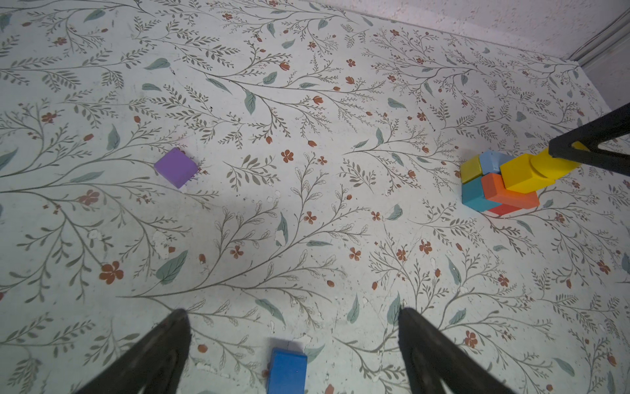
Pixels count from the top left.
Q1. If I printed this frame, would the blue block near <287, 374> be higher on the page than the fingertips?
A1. no

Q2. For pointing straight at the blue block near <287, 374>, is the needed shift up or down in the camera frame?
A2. down

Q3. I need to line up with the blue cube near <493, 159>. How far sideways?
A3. right by 25.5 centimeters

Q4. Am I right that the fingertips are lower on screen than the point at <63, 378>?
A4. no

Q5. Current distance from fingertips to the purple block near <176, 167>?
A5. 20.1 centimeters

